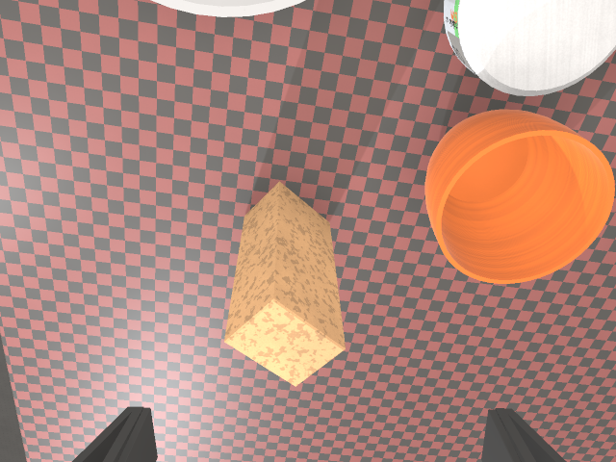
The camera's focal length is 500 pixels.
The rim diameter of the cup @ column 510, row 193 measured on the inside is 82 mm.
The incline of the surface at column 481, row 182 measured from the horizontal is 0 deg.
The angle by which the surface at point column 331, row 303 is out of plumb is 0 deg.
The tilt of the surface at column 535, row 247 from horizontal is 86 deg.
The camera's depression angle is 58 deg.
